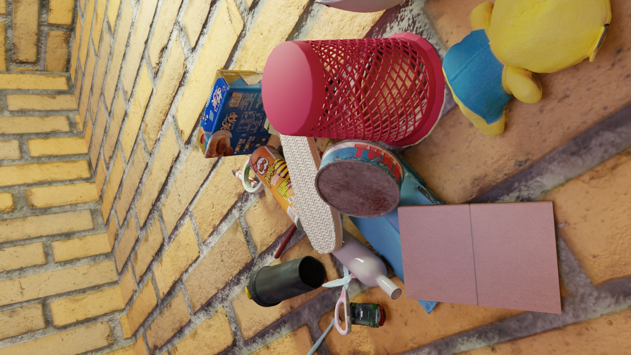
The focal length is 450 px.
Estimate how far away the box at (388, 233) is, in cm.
73.2
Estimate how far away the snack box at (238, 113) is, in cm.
102.5
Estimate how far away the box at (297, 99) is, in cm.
93.3
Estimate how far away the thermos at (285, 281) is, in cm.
102.0
